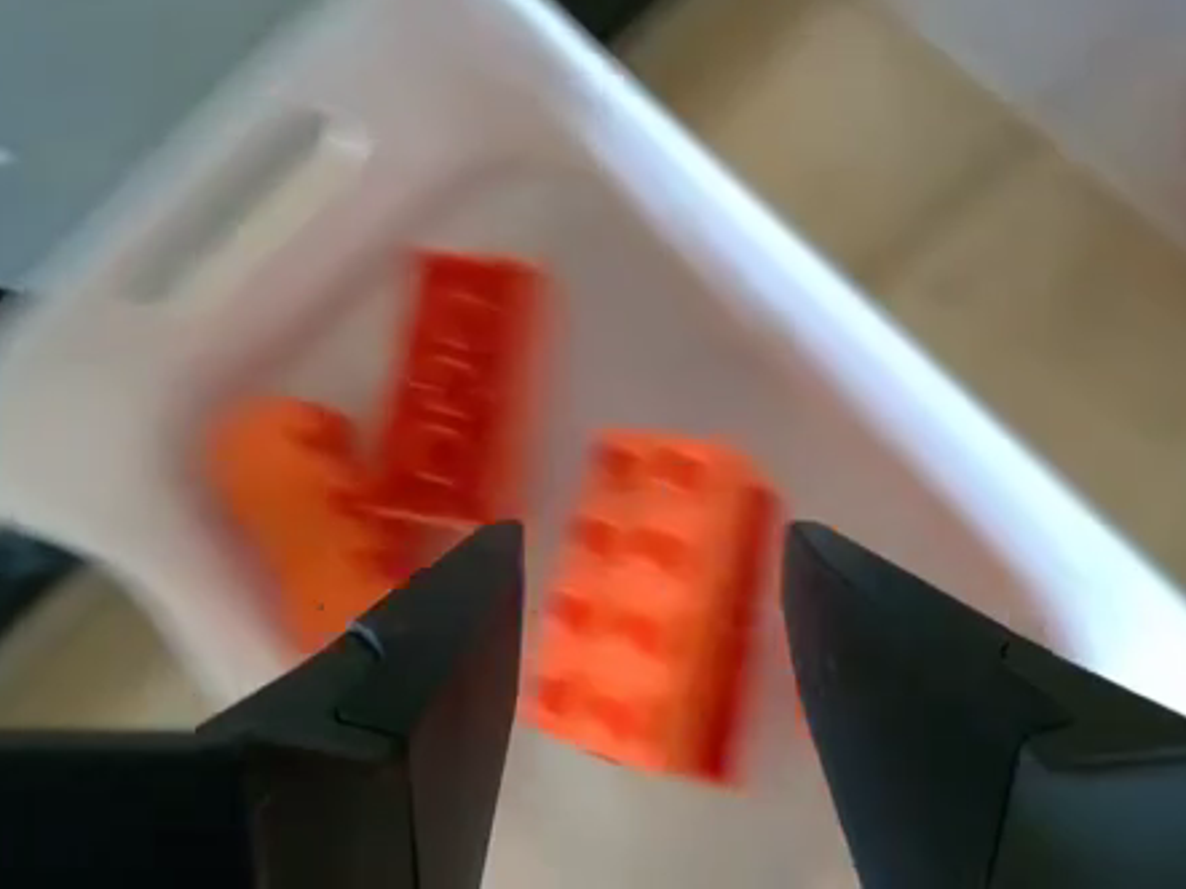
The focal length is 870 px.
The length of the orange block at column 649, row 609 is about 64 mm.
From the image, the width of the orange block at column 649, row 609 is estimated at 42 mm.
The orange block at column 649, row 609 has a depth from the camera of 167 mm.
